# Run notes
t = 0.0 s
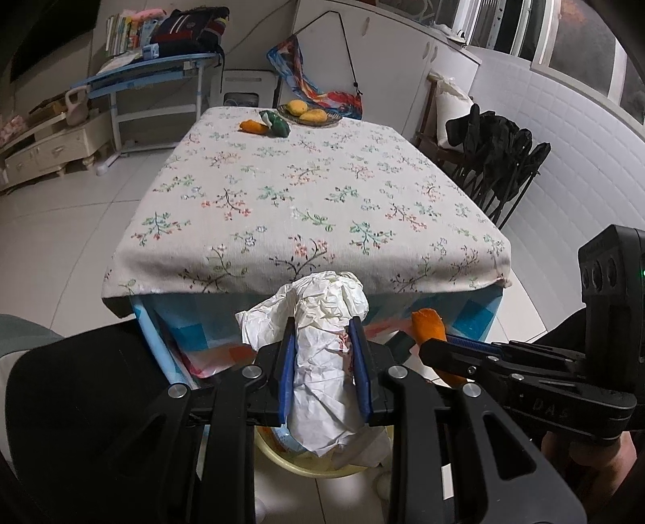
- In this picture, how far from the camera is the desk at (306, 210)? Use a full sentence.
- Seen from the camera, the desk at (306, 210) lies at a depth of 247 mm.
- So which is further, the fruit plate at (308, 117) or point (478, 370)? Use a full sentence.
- As for the fruit plate at (308, 117) and point (478, 370), the farther away is the fruit plate at (308, 117).
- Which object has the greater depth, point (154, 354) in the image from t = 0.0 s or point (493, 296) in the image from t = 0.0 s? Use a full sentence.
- Between point (154, 354) in the image from t = 0.0 s and point (493, 296) in the image from t = 0.0 s, the object deeper in the scene is point (493, 296) in the image from t = 0.0 s.
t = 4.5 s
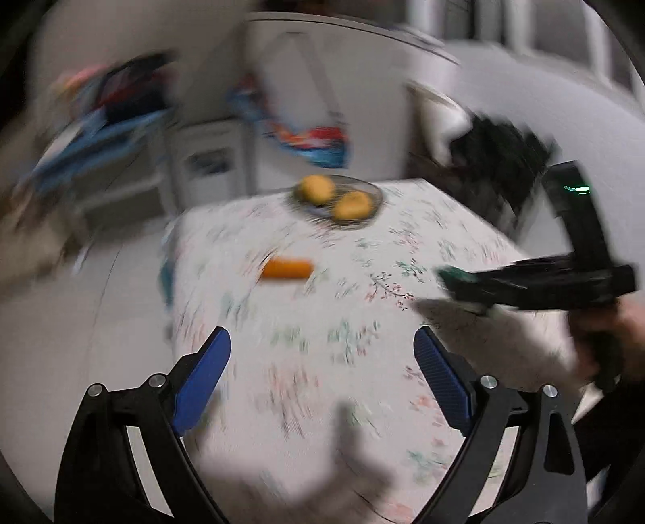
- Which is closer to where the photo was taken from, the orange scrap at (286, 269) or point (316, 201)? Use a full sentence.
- In the comparison between the orange scrap at (286, 269) and point (316, 201), the closer to the camera is the orange scrap at (286, 269).
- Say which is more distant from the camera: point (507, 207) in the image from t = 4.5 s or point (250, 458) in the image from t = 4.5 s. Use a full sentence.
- Comparing point (250, 458) in the image from t = 4.5 s and point (507, 207) in the image from t = 4.5 s, the more distant object is point (507, 207) in the image from t = 4.5 s.
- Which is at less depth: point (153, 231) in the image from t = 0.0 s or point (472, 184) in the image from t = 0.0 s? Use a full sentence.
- Looking at point (153, 231) in the image from t = 0.0 s and point (472, 184) in the image from t = 0.0 s, what sits nearer the lens is point (153, 231) in the image from t = 0.0 s.
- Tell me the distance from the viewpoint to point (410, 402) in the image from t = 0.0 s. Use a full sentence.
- From the lens, point (410, 402) in the image from t = 0.0 s is about 60 mm away.
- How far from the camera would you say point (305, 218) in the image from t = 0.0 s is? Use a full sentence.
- Point (305, 218) in the image from t = 0.0 s appears at a camera distance of 236 mm.
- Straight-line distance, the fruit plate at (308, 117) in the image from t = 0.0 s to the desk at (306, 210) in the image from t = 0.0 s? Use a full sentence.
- The real-world distance between the fruit plate at (308, 117) in the image from t = 0.0 s and the desk at (306, 210) in the image from t = 0.0 s is approximately 323 mm.
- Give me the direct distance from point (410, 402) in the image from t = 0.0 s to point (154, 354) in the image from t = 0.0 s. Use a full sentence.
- Going straight from point (410, 402) in the image from t = 0.0 s to point (154, 354) in the image from t = 0.0 s covers 247 mm.
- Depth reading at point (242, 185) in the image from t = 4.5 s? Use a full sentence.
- The distance between the lens and point (242, 185) in the image from t = 4.5 s is 1118 mm.
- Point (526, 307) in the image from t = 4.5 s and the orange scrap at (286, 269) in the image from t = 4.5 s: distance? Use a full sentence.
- The 3D distance between point (526, 307) in the image from t = 4.5 s and the orange scrap at (286, 269) in the image from t = 4.5 s comes to 221 mm.
